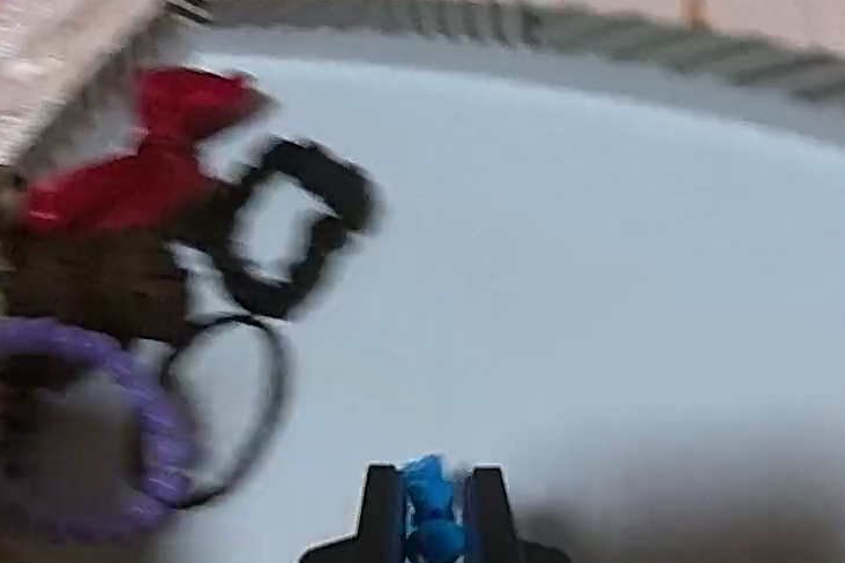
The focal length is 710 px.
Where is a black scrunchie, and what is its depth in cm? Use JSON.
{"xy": [341, 187], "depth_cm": 22.5}
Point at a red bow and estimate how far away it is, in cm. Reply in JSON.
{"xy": [149, 187], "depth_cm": 23.7}
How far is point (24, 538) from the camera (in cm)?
19.1
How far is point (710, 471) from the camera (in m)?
0.156
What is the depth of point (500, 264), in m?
0.204
